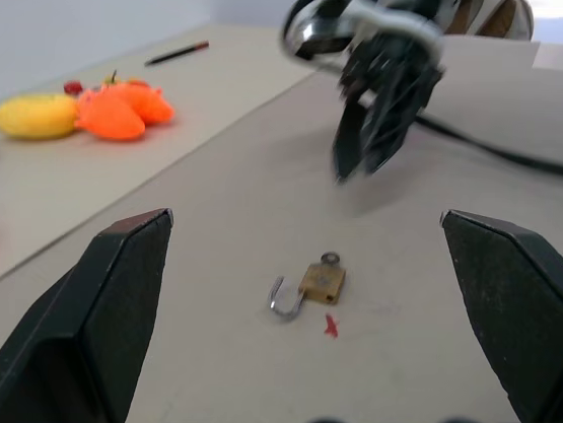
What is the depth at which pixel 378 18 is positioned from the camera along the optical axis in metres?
0.266

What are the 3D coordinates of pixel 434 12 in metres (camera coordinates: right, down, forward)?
(0.110, -0.143, 0.283)

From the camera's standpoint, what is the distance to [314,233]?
0.287 m

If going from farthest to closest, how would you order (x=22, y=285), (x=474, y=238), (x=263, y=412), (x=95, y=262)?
(x=22, y=285)
(x=263, y=412)
(x=474, y=238)
(x=95, y=262)

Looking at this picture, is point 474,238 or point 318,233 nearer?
point 474,238

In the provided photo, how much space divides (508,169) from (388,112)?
0.127m

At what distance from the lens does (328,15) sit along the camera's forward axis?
27.2 centimetres

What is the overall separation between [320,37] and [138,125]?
24.3 centimetres

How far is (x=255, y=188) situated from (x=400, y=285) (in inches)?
5.96

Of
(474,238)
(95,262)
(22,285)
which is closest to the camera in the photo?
(95,262)

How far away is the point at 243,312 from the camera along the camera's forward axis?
0.779 feet

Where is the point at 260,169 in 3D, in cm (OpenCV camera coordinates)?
(-2.0, -3.9, 36.8)

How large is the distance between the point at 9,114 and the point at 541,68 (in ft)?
2.128

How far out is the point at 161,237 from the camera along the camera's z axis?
0.097 metres

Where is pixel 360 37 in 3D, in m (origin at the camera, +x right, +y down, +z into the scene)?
(0.055, -0.122, 0.276)

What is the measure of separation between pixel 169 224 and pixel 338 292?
0.155 m

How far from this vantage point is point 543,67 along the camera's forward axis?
0.503 m

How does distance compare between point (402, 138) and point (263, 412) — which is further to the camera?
point (402, 138)

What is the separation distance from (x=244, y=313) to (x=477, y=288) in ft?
0.548

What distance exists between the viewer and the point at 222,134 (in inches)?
17.26

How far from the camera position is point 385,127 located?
276 mm

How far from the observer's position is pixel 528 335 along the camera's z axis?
72 millimetres

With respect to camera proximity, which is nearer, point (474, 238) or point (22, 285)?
point (474, 238)
